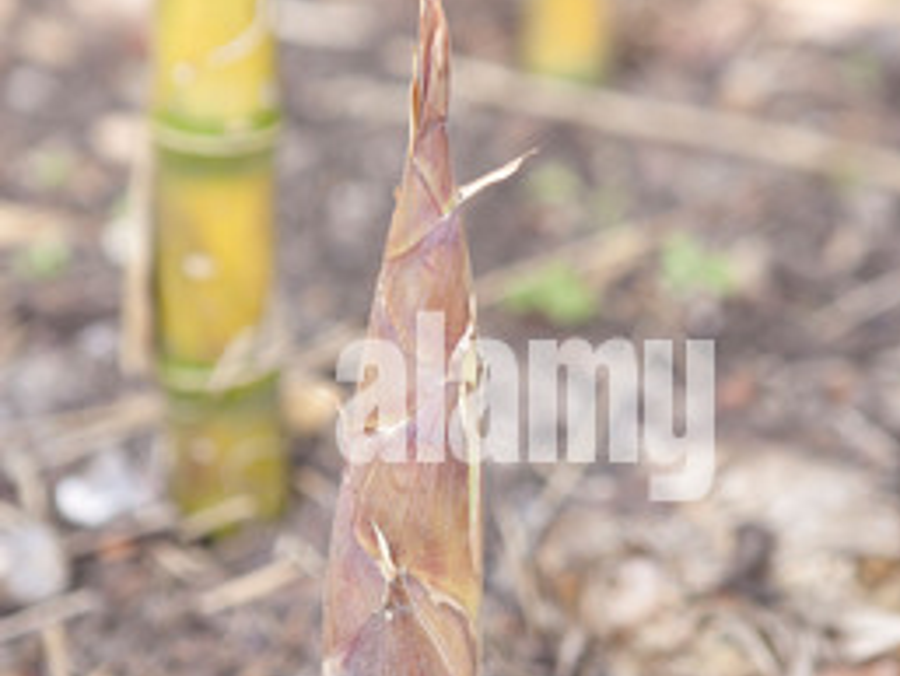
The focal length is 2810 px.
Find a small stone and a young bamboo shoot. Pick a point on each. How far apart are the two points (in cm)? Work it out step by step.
Small stone: at (106, 492), depth ≈ 89.0 cm
Young bamboo shoot: at (418, 649), depth ≈ 64.5 cm
Gap in the image plane ≈ 11.3 cm
Depth gap = 89.0 - 64.5 = 24.5 cm
Straight-line distance = √(gap in the image plane² + depth gap²) = √(11.3² + 24.5²) = 27.0 cm
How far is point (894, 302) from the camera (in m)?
1.007
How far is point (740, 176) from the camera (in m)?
1.080
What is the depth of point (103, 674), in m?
0.816
